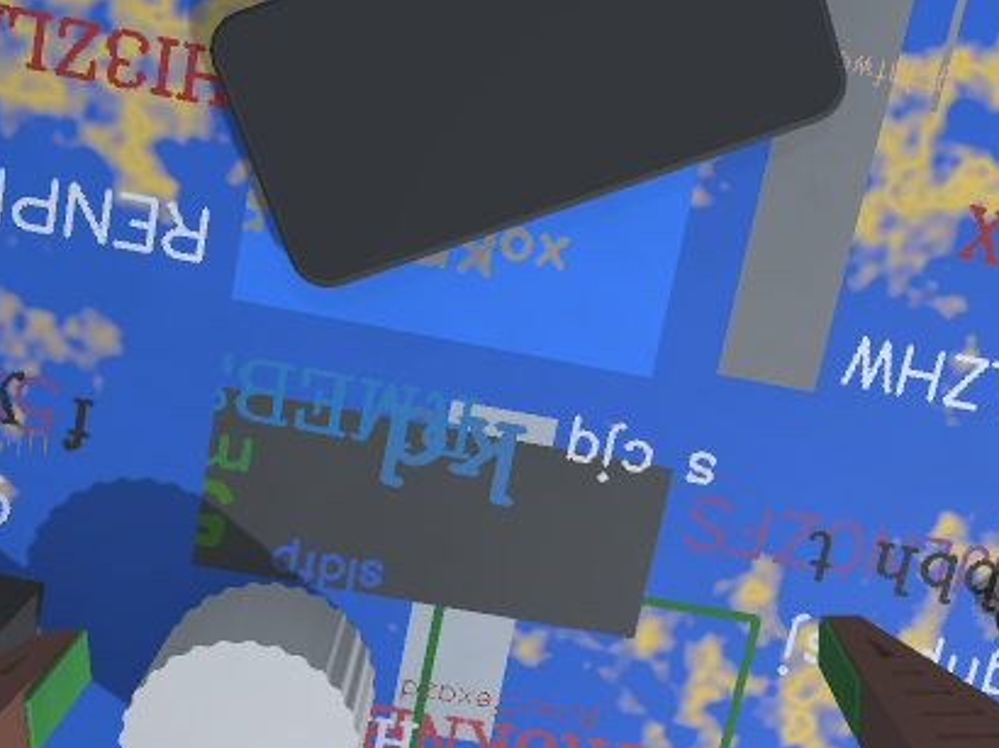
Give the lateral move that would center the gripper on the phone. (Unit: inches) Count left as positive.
-0.4
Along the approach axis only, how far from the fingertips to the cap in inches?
4.5
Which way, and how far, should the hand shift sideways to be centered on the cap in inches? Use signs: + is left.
2.3
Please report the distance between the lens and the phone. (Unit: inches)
10.5
